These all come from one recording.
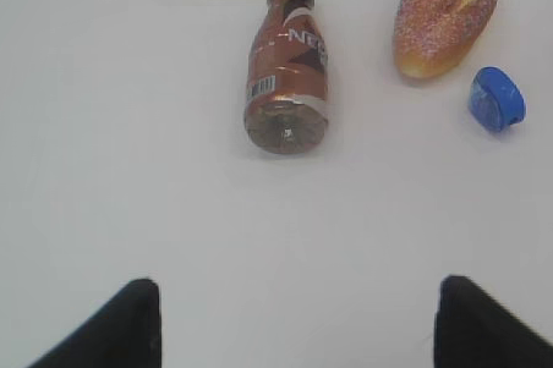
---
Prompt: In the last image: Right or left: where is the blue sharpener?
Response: right

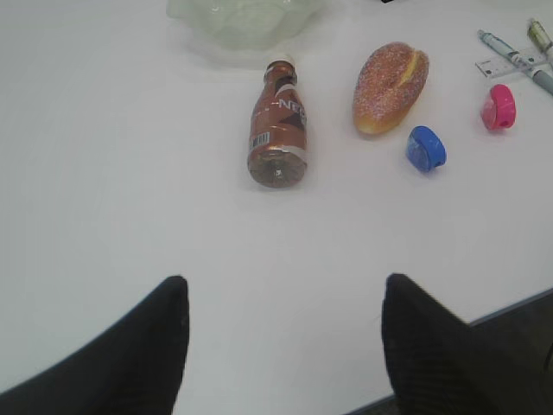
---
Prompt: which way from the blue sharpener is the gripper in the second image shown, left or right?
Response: left

